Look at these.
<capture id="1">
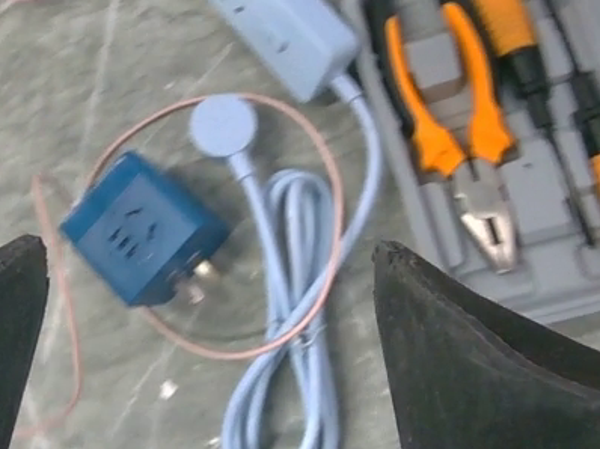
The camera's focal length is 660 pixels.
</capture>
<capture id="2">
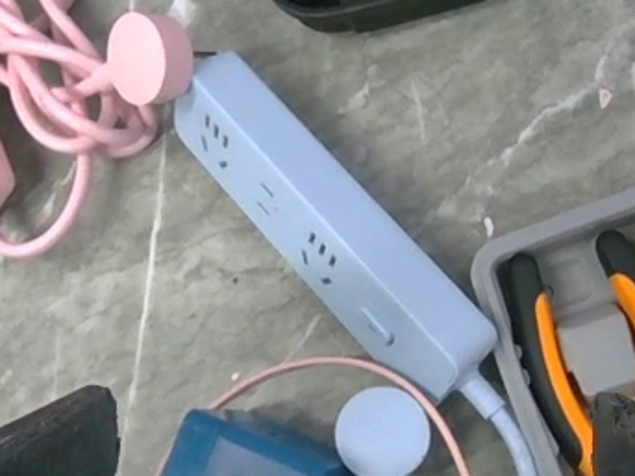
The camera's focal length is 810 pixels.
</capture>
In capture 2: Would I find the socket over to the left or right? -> right
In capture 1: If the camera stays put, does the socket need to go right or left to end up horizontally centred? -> right
